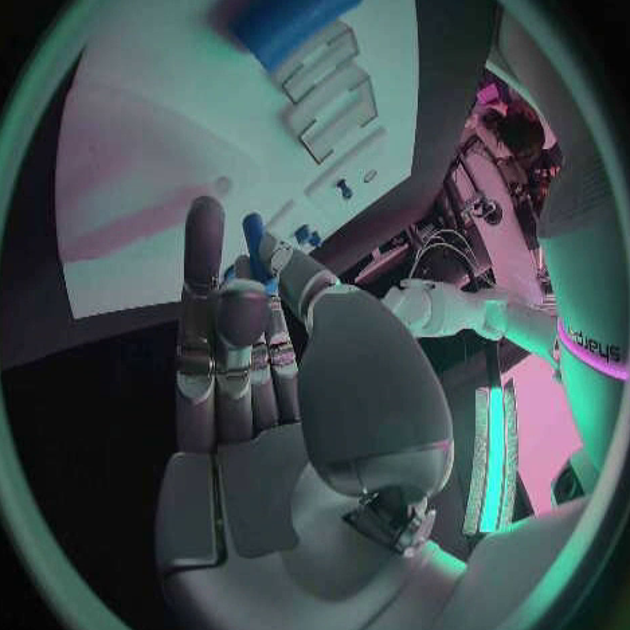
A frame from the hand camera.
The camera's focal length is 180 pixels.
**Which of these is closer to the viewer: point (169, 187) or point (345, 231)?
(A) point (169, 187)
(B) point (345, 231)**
(A) point (169, 187)

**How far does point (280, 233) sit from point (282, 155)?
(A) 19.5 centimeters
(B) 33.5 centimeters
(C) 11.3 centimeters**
(C) 11.3 centimeters

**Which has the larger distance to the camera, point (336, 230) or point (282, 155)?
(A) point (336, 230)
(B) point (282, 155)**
(A) point (336, 230)

